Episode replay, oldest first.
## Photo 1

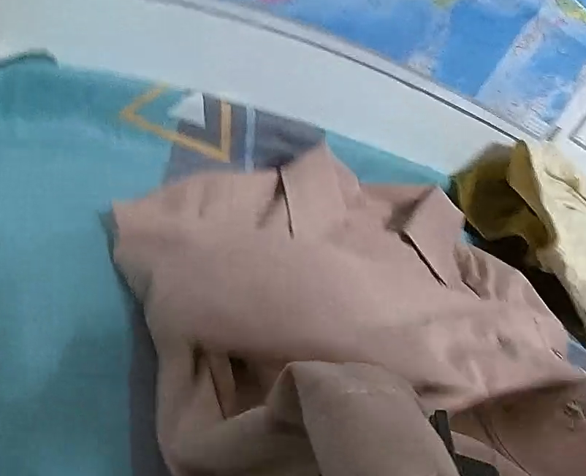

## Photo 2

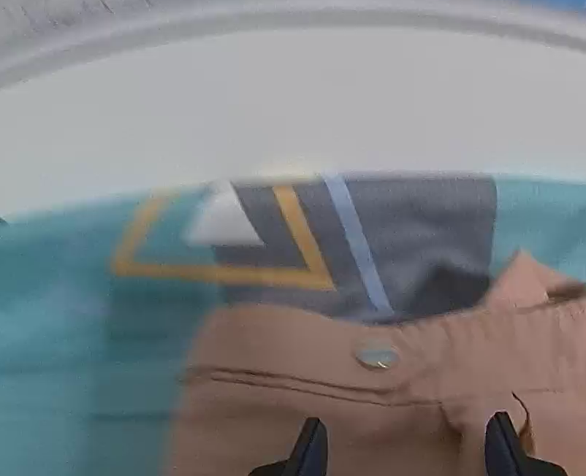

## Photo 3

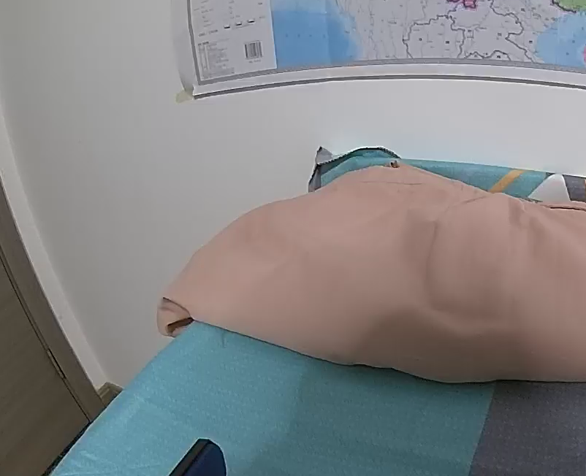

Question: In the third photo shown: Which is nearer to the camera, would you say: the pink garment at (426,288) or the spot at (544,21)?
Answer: The pink garment at (426,288).

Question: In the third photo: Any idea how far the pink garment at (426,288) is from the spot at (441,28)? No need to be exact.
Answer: Roughly 299 millimetres.

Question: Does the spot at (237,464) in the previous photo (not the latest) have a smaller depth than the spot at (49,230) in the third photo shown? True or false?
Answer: True.

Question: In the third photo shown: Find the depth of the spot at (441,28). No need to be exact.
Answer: Roughly 401 millimetres.

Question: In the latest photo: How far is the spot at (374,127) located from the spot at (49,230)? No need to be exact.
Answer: Roughly 843 millimetres.

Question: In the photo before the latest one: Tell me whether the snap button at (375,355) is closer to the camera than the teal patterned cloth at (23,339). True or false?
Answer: True.

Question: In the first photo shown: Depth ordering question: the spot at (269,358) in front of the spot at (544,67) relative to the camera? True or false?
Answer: True.

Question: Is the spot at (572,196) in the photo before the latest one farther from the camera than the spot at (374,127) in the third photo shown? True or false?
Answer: False.

